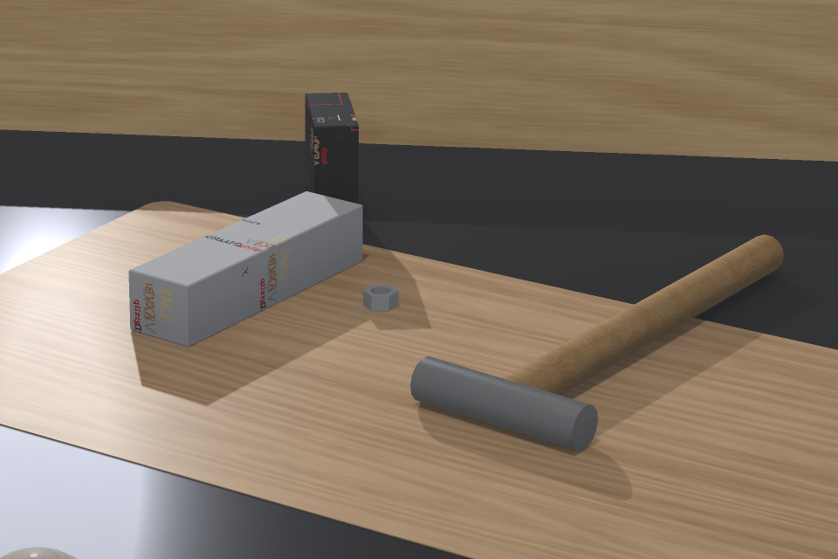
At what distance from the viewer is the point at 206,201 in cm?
177.5

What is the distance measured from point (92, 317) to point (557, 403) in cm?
33.2

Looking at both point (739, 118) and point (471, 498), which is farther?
point (739, 118)

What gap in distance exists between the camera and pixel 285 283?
1598 mm

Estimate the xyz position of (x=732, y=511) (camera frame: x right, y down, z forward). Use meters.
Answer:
(0.165, 0.122, 1.332)

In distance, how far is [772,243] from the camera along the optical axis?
1.644 metres

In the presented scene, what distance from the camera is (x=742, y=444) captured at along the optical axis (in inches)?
55.53

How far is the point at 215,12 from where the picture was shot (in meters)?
1.914

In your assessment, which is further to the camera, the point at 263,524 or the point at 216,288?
the point at 216,288

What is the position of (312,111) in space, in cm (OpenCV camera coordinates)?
(-7.2, -11.3, 170.7)

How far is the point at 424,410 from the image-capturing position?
1.446 meters

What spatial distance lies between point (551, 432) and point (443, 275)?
0.272 m

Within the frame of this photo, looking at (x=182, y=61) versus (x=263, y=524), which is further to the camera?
(x=182, y=61)

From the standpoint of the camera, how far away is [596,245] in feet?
5.589

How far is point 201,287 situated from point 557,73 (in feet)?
1.575

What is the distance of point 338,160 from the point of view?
5.533 feet

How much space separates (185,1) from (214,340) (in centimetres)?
45.1
